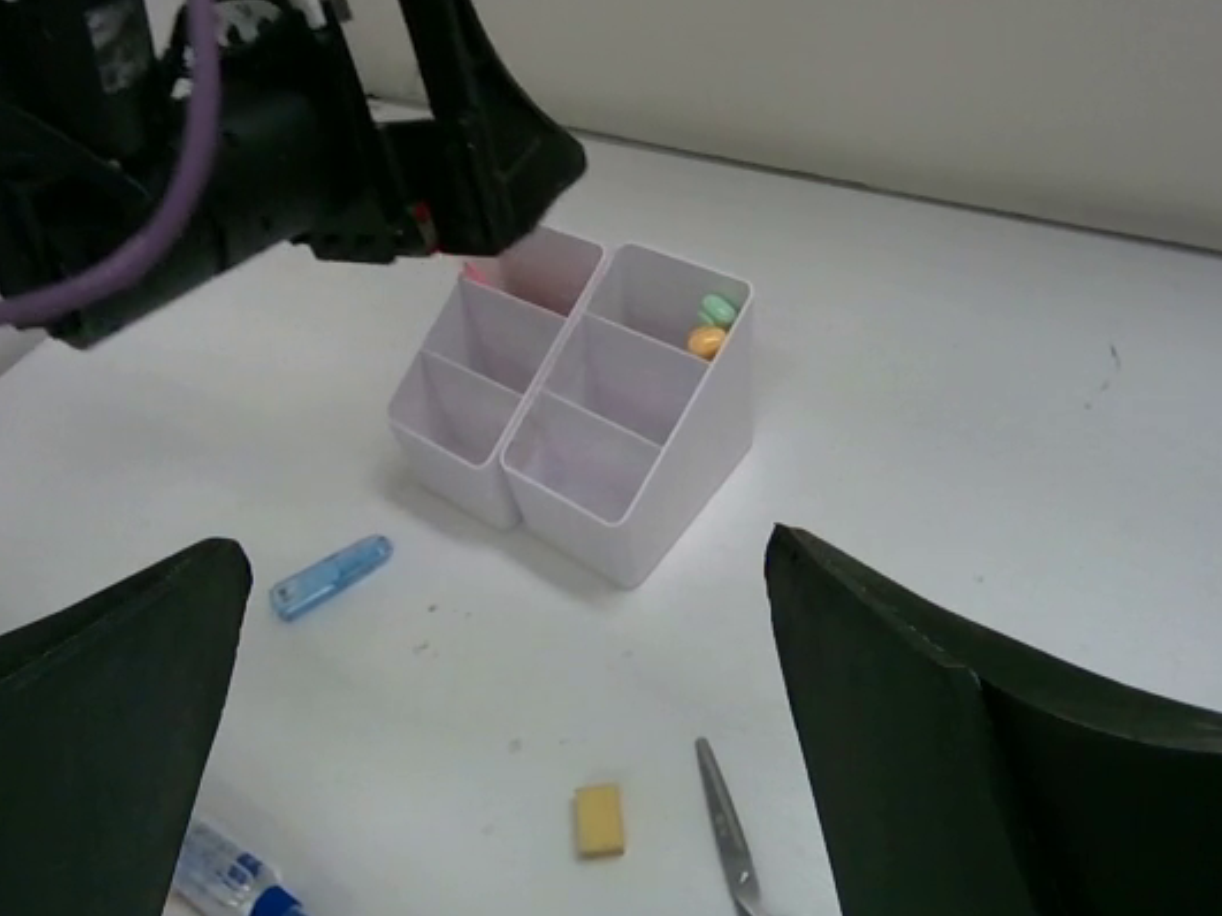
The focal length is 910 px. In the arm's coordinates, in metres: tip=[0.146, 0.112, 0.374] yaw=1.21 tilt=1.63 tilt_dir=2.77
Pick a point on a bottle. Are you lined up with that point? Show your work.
Bottle: pixel (222, 878)
Where the gripper would land if lowered vertically: below the picture
Error right in the picture ≈ -0.236 m
Error up in the picture ≈ 0.071 m
Picture right, in the arm's axes = (cos(yaw), sin(yaw)) = (cos(1.21), sin(1.21)) = (0.353, 0.936)
Picture up, in the arm's axes = (-sin(yaw), cos(yaw)) = (-0.936, 0.353)
Move = error right * picture right + error up * picture up = -0.236 * (0.353, 0.936) + 0.071 * (-0.936, 0.353) = (-0.150, -0.196) m
Target = tip + move = (0.146, 0.112) + (-0.150, -0.196) = (-0.004, -0.084) m
Distance to move = sqrt((-0.150)^2 + (-0.196)^2) = 0.247 m
Lined up (within 0.02 m)? 0.247 >= 0.02, so no
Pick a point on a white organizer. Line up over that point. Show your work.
White organizer: pixel (555, 406)
Where the gripper would land if lowered vertically: below the picture
Error right in the picture ≈ -0.037 m
Error up in the picture ≈ 0.301 m
Picture right, in the arm's axes = (cos(yaw), sin(yaw)) = (cos(1.21), sin(1.21)) = (0.353, 0.936)
Picture up, in the arm's axes = (-sin(yaw), cos(yaw)) = (-0.936, 0.353)
Move = error right * picture right + error up * picture up = -0.037 * (0.353, 0.936) + 0.301 * (-0.936, 0.353) = (-0.295, 0.072) m
Target = tip + move = (0.146, 0.112) + (-0.295, 0.072) = (-0.149, 0.184) m
Distance to move = sqrt((-0.295)^2 + 0.072^2) = 0.304 m
Lined up already (within 0.02 m)? 0.304 >= 0.02, so no
